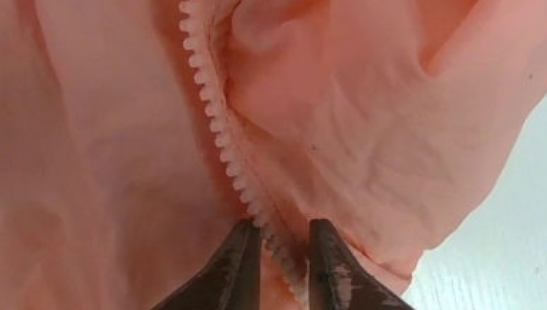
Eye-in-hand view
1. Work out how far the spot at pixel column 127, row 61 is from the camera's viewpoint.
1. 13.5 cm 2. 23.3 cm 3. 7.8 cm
1
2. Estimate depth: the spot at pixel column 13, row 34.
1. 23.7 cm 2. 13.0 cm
2
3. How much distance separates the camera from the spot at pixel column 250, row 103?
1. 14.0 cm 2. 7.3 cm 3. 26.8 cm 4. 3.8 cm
1
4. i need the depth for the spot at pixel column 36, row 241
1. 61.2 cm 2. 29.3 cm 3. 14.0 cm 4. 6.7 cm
3
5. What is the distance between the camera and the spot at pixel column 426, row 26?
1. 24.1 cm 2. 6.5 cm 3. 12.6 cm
3
